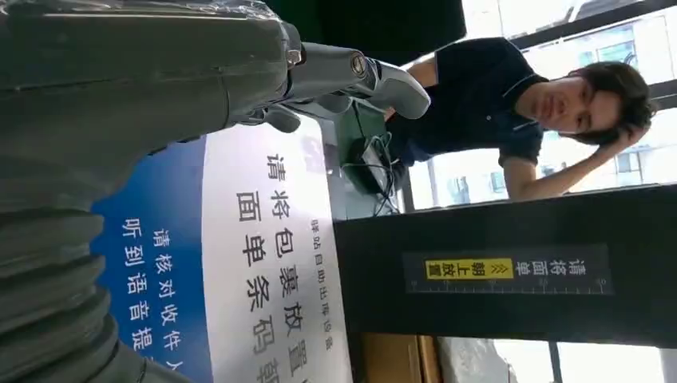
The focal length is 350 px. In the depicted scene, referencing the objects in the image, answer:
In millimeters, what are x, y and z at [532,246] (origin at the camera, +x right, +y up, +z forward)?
(203, -54, 357)

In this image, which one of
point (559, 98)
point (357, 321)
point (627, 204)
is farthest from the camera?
point (559, 98)

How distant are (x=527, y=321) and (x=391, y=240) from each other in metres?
0.168

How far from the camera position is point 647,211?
314 millimetres

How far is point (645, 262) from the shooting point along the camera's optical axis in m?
0.315

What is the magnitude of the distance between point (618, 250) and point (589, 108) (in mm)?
759

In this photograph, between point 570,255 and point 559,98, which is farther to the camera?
point 559,98

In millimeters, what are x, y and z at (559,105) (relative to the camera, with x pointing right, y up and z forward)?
(608, 242, 942)

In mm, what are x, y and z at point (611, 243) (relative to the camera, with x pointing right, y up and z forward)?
(261, -47, 326)

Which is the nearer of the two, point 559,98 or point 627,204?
point 627,204

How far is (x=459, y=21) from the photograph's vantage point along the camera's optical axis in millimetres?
557

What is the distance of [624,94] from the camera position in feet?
2.820

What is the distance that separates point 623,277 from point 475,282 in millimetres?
133

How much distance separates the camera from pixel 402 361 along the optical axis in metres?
0.495

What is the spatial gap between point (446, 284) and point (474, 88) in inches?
36.64

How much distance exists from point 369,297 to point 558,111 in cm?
83.6

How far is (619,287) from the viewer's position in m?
0.323

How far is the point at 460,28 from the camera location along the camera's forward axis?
560 millimetres

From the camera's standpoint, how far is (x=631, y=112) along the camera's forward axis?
2.871 feet

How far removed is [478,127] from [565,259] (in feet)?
2.986

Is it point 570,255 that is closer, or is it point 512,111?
point 570,255

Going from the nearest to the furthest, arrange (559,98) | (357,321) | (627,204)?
(627,204)
(357,321)
(559,98)

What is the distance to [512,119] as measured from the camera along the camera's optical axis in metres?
1.104
